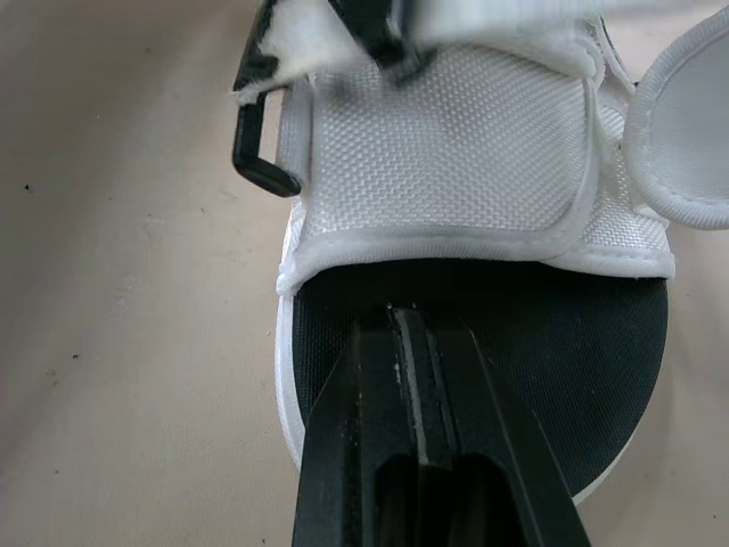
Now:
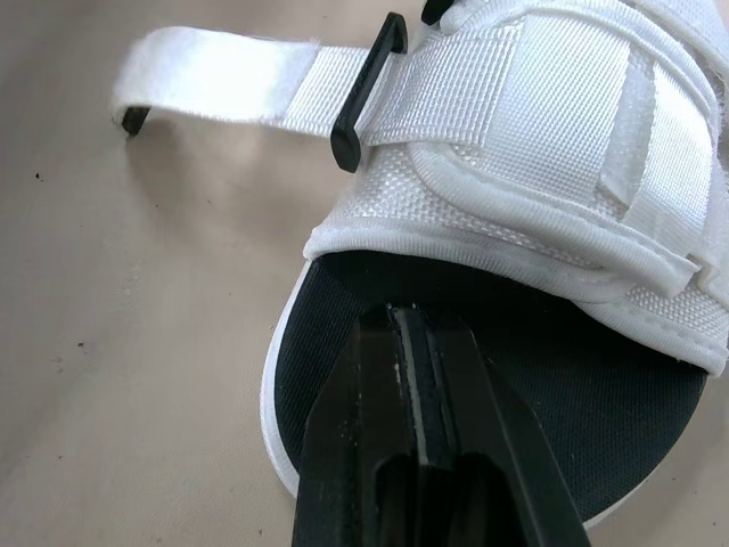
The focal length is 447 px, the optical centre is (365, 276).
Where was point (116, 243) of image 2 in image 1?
[109, 253]
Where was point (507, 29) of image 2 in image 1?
moved
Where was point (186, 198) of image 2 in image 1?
[179, 207]
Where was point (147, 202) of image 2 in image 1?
[140, 211]
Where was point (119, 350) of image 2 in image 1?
[114, 360]
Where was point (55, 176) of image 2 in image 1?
[45, 187]
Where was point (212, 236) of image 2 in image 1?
[206, 244]
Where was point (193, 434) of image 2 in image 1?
[192, 443]
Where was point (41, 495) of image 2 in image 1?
[37, 511]
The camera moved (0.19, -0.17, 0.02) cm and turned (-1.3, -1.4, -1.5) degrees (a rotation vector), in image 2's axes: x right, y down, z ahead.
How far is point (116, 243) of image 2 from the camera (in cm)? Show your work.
Same point in image 1: (109, 253)
Lens distortion: small
With the camera's turn undone = (109, 253) rotated by (1.3, 1.4, 1.5) degrees = (124, 237)
Parallax in x = 124 - 116 = 8 px, too small to triangulate
Depth ~ 11.5 cm
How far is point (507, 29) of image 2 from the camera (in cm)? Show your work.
Same point in image 1: it moved, so can't triangulate
Depth ~ 8.2 cm
